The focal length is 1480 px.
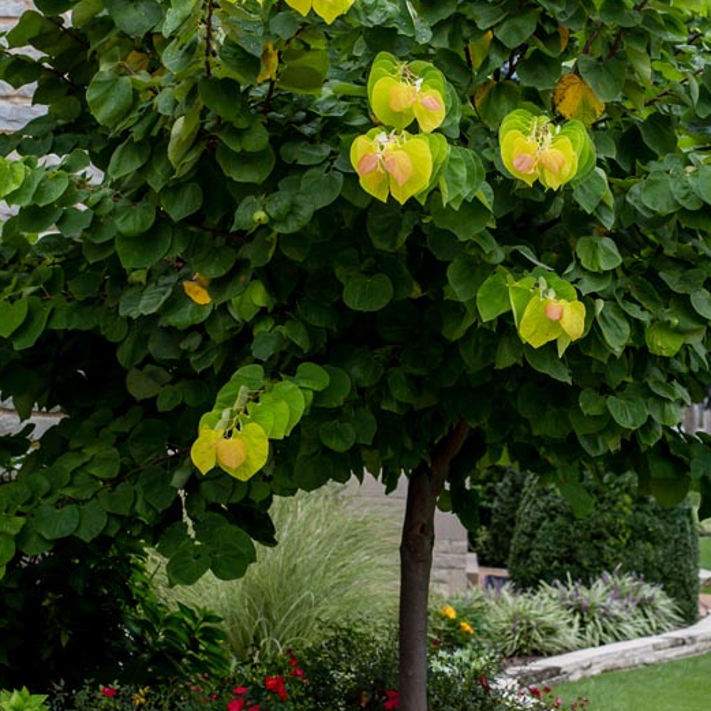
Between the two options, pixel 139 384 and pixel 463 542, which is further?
pixel 463 542

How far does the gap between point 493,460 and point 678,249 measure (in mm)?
1087

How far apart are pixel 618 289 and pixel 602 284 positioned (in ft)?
0.67

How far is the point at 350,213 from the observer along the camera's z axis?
3.55 m

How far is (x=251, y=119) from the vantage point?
3.23 metres

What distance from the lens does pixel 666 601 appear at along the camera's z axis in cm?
1096

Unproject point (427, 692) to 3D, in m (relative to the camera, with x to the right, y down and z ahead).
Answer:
(0.25, 1.15, 5.14)

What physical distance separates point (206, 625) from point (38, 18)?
277 cm

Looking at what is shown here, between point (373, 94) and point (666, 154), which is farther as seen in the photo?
point (666, 154)

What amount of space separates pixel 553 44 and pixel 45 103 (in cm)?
145

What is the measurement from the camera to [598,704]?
27.9 ft

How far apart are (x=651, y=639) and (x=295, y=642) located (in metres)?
4.62

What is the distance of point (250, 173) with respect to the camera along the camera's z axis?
3.27 m

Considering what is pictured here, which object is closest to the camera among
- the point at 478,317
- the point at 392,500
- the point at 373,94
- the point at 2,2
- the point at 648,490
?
the point at 373,94

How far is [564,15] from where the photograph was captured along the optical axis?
319 centimetres

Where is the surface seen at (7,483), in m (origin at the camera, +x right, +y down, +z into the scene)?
(-0.92, 0.34, 4.01)

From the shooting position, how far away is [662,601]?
1093 centimetres

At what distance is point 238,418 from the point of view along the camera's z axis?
3.15 meters

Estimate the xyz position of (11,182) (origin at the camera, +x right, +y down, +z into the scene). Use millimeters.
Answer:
(-782, -396, 3396)

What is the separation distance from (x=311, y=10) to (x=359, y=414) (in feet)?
3.39

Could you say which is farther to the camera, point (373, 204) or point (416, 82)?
point (373, 204)

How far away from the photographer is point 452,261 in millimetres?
3307

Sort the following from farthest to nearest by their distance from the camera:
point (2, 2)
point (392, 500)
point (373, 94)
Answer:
point (392, 500) → point (2, 2) → point (373, 94)
